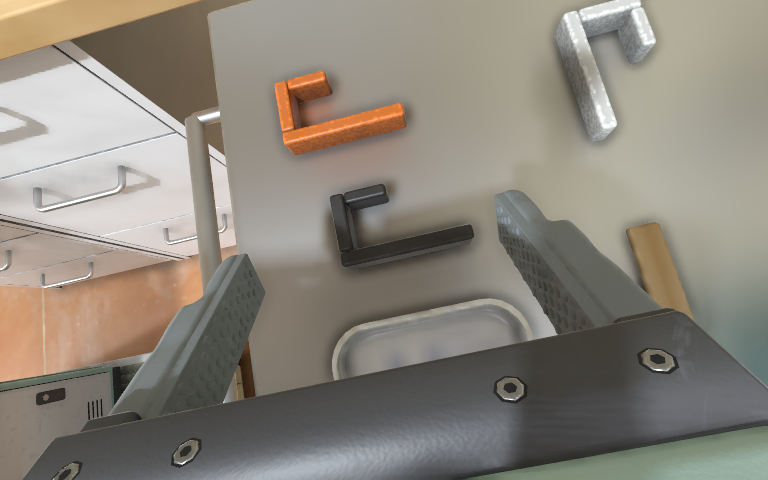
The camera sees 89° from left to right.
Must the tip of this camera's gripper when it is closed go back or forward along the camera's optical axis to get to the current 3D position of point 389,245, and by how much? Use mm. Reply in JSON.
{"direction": "forward", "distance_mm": 48}

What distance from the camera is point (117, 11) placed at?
11.89 inches

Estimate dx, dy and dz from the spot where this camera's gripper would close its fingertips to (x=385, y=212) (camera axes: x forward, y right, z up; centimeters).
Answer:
(7.0, 0.5, 1.8)

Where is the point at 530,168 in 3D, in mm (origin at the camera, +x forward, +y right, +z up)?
(216, 81, 40)

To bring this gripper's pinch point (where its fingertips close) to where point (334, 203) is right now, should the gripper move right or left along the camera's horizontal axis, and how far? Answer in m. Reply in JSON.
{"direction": "left", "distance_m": 0.022}

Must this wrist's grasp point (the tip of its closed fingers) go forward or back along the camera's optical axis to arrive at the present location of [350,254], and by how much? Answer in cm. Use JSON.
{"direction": "forward", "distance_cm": 5.0}

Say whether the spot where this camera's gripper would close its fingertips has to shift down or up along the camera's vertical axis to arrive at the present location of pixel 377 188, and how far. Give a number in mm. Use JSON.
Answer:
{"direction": "up", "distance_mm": 30}

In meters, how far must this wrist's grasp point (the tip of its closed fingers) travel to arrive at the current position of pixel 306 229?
0.085

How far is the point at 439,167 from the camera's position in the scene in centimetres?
22.3

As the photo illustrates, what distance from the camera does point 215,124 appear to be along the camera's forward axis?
60.6 centimetres

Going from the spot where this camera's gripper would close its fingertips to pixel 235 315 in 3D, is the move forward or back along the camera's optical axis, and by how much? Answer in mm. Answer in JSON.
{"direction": "back", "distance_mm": 21}

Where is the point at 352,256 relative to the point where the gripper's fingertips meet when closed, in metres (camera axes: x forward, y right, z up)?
(0.049, -0.012, -0.006)

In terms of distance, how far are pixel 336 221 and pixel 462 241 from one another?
6.6 cm

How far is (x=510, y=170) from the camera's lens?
8.57 inches

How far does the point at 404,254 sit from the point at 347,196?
0.142 ft

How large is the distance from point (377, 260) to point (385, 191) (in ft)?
0.121

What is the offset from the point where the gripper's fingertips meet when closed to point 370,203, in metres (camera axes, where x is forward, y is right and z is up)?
(0.063, -0.003, 0.022)

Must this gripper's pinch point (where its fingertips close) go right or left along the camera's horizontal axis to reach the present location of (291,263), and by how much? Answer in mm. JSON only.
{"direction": "left", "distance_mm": 49}

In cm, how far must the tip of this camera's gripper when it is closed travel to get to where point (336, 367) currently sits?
7.8

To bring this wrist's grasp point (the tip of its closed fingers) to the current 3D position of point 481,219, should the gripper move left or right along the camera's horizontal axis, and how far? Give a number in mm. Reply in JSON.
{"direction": "right", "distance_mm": 58}
